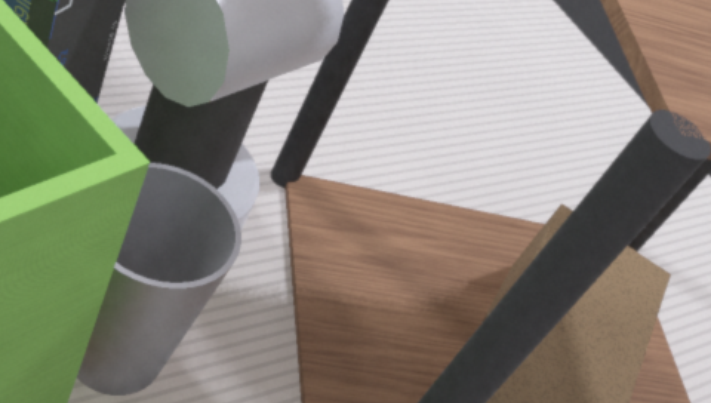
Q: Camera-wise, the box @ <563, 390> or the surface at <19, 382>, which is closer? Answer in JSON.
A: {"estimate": "surface at <19, 382>"}
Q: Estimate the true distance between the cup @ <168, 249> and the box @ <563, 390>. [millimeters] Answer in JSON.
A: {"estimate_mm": 228}
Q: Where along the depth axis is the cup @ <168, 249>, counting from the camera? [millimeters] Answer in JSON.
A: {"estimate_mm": 520}
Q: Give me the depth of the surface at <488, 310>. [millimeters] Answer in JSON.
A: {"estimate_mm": 665}
